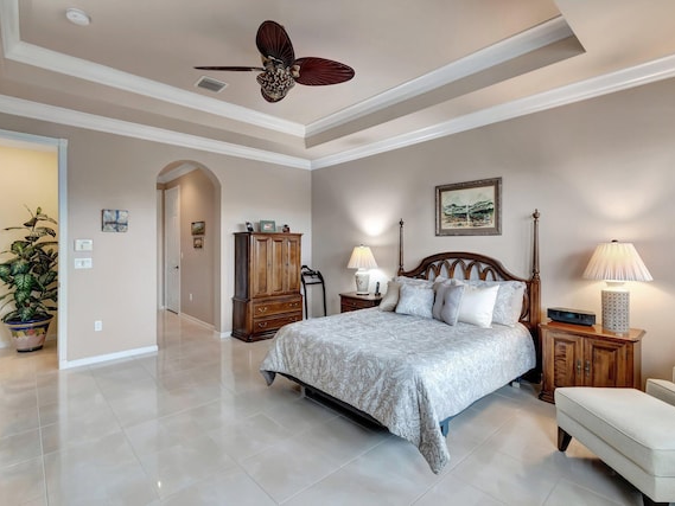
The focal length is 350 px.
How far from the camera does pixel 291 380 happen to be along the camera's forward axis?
3.41 metres

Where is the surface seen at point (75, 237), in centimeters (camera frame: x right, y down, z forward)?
(-291, -17, 380)

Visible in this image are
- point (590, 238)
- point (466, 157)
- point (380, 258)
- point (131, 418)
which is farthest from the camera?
point (380, 258)

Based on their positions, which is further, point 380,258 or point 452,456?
point 380,258

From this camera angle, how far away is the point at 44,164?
4.72 metres

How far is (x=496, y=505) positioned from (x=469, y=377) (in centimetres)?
81

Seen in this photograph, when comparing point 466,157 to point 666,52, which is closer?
point 666,52

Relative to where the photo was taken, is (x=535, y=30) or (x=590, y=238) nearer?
(x=535, y=30)

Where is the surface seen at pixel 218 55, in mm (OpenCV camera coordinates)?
(-1028, -1709, 3014)

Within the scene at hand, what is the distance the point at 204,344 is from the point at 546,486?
4.06m

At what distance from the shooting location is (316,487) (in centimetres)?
201

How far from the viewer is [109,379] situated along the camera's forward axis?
349 centimetres

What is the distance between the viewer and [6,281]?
4.15 metres

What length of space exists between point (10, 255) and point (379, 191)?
500cm

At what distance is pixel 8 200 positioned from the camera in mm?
4429

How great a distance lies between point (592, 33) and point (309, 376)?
124 inches

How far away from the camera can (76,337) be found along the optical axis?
385 cm

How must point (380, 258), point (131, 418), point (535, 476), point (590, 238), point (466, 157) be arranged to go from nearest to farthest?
point (535, 476) → point (131, 418) → point (590, 238) → point (466, 157) → point (380, 258)

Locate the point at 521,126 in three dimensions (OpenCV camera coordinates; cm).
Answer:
(185, -128, 367)

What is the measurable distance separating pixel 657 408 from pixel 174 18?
3962mm

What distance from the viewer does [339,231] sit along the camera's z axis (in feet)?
18.6

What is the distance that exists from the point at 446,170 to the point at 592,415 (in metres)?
2.90

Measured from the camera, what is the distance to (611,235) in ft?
10.4
